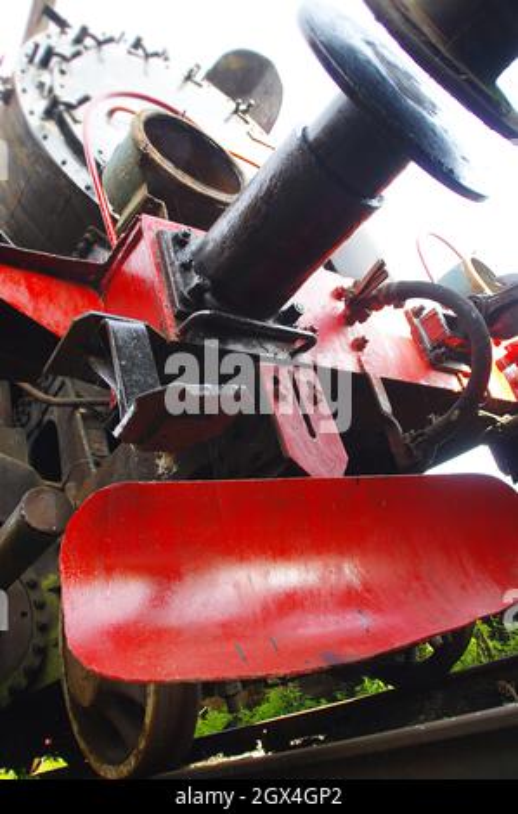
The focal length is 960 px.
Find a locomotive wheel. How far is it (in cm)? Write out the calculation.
Pixel: (129, 721)
Edge pixels: (64, 697), (189, 745)
Size in the image = sqrt((189 - 64)^2 + (745 - 697)^2) = 134 px
Physical size: about 38.0 cm
Distance from the camera = focal length * physical size / size in the image = 960 * 38.0 / 134 = 272.2 cm
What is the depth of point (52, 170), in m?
3.338
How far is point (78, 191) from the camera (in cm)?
330.1
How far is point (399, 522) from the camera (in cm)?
241.1
